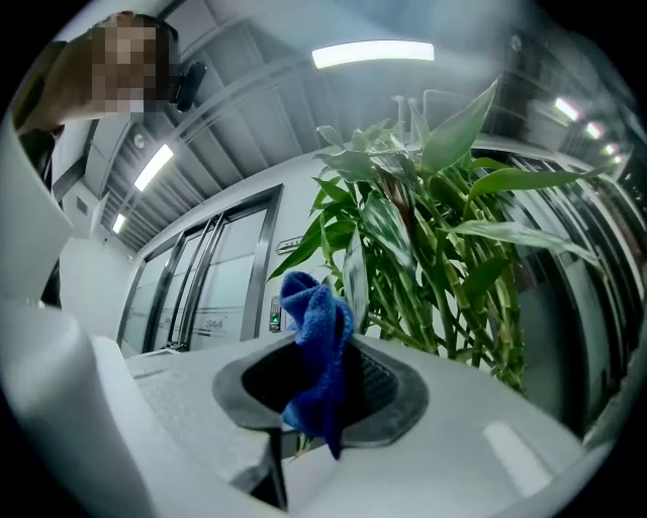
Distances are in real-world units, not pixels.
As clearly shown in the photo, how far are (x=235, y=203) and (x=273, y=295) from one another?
4.343ft

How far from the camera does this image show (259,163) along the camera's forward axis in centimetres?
185.6

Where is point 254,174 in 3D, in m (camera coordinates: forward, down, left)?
(1.937, -1.209, 1.032)

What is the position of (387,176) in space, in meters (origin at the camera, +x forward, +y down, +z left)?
(0.214, -0.128, -0.098)

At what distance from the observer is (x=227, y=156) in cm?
165.8

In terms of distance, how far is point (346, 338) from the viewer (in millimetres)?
88

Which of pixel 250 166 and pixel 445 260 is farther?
pixel 250 166

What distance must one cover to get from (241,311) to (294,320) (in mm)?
996

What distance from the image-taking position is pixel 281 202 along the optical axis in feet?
4.189

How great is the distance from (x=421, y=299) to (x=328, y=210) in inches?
12.18

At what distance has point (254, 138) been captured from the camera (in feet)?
5.110

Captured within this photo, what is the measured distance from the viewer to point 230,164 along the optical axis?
176.6cm

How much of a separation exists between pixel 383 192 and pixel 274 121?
81.54 inches

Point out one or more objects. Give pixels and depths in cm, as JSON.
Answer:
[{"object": "blue cloth", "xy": [314, 350], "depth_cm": 8.1}]

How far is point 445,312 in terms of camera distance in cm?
18.1

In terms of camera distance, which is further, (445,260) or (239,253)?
(239,253)

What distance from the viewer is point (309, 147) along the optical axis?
1748mm

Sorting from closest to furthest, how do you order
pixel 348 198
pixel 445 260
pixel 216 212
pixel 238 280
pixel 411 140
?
1. pixel 445 260
2. pixel 348 198
3. pixel 238 280
4. pixel 411 140
5. pixel 216 212
